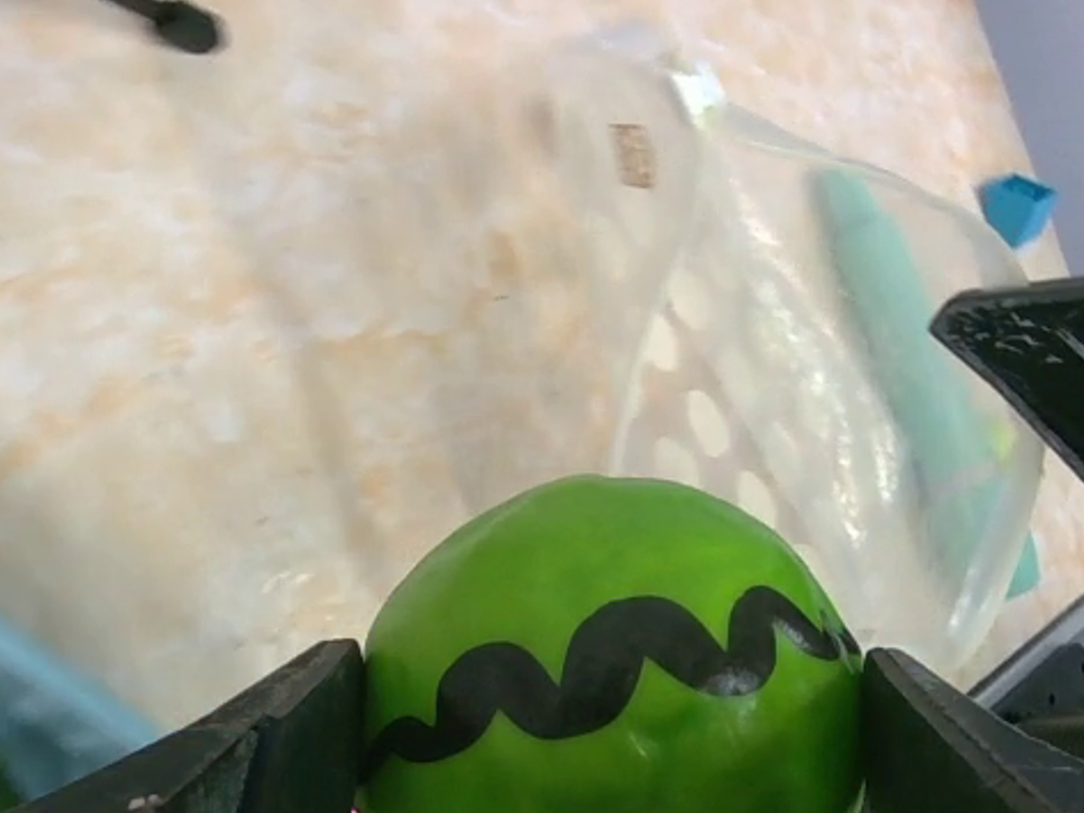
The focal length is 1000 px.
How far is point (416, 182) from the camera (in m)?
0.377
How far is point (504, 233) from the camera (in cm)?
39.7
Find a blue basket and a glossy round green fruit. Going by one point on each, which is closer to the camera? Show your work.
Blue basket: pixel (33, 719), depth ≈ 26.0 cm
Glossy round green fruit: pixel (614, 770), depth ≈ 12.2 cm
Depths: 12.2 < 26.0
Closer to the camera: glossy round green fruit
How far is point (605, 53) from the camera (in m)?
0.441
